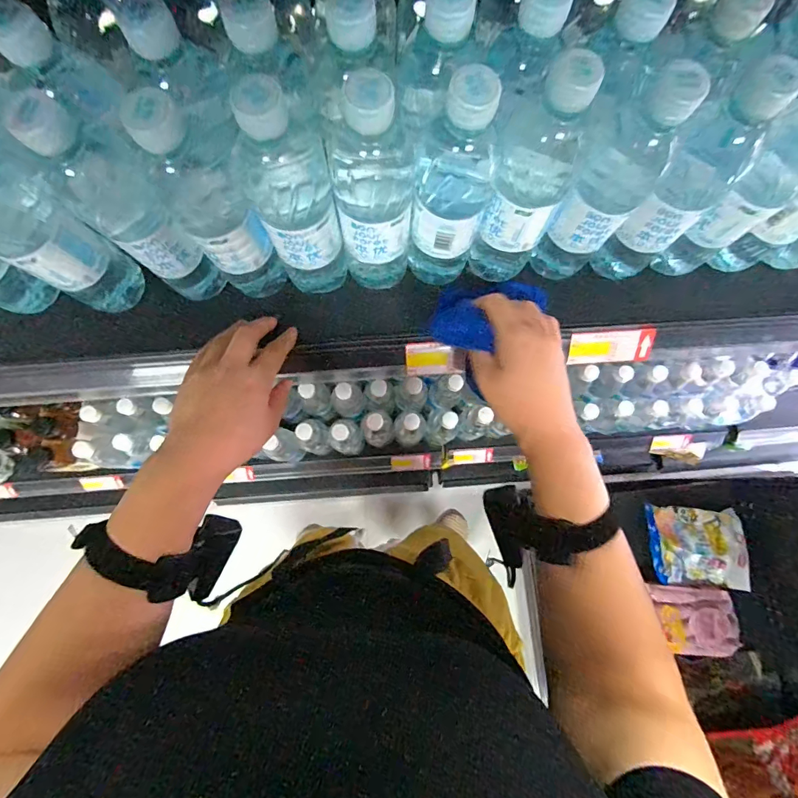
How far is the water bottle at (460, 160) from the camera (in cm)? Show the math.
Edge pixels: (463, 65), (442, 285)
Real span ≈ 18.8 cm
Span in the image = √((463 − 442)² + (285 − 65)²) = 221 px
Focal length ≈ 430 px
Distance from the camera = focal length × real span / span in the image = 430 × 18.8 / 221 = 36.6 cm
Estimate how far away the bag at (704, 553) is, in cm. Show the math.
Edge pixels: (648, 547), (747, 547)
Real span ≈ 22.1 cm
Span in the image = 747 − 648 = 99 px
Distance from the camera = focal length × real span / span in the image = 430 × 22.1 / 99 = 96.0 cm
